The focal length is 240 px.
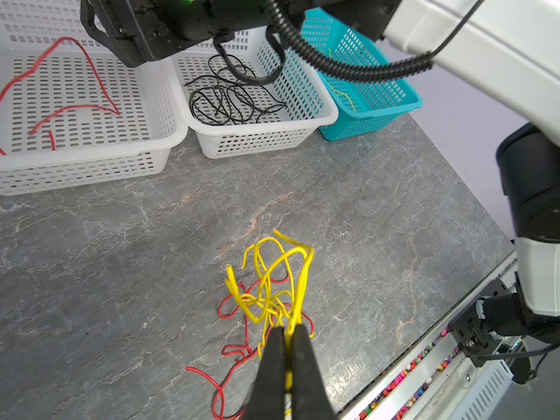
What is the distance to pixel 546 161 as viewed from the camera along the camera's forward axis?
20.1cm

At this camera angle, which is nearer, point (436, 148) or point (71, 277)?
point (71, 277)

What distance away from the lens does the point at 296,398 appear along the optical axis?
63 millimetres

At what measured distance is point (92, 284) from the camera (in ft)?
0.96

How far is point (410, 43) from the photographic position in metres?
0.15

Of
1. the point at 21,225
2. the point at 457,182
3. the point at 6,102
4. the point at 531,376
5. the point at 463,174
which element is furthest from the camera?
the point at 463,174

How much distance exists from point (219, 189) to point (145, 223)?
0.12 metres

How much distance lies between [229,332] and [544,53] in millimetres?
370

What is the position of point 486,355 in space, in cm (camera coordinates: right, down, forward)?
(34.6, 22.7, 39.3)

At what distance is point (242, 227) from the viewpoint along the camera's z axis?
0.38 metres

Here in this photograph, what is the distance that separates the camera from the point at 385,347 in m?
0.36

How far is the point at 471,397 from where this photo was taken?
369mm

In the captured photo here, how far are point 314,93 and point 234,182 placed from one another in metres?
0.22

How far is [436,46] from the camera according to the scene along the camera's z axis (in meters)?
0.15

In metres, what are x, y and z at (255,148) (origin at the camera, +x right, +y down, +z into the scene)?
(-0.043, -0.103, 0.421)

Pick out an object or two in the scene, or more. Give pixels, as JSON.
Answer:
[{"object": "red strands", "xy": [233, 350]}, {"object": "yellow cable", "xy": [303, 277]}]

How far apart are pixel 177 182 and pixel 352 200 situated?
0.33 meters

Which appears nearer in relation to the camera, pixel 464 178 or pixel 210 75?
pixel 210 75
